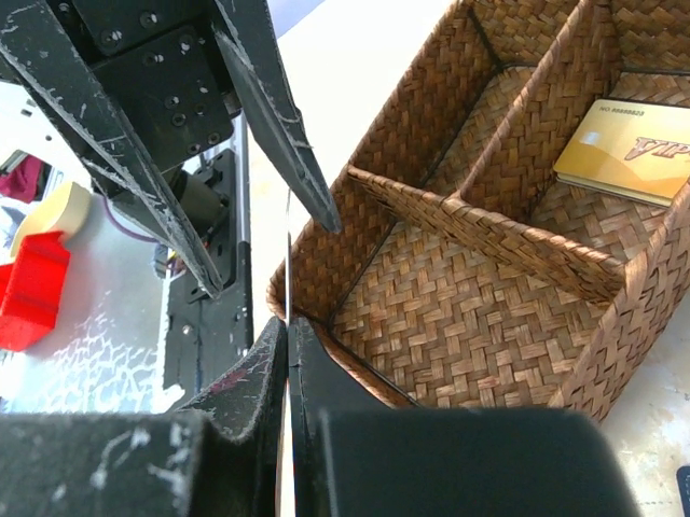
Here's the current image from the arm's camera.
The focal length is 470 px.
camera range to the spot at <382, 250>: 14.6 inches
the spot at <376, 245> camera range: 14.7 inches
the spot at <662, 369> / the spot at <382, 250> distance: 7.6 inches
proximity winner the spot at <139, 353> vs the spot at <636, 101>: the spot at <636, 101>
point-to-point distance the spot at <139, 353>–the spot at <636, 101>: 19.7 inches
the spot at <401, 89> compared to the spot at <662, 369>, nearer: the spot at <662, 369>
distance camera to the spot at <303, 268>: 13.0 inches
